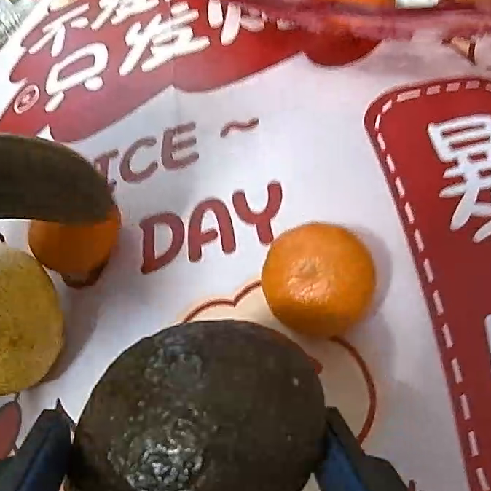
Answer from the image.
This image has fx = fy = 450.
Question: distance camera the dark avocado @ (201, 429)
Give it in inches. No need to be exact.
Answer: I'd say 3 inches.

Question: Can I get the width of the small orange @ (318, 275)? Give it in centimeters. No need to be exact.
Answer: roughly 4 centimeters

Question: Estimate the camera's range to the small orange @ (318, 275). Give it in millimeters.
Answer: I'd estimate 135 millimeters.

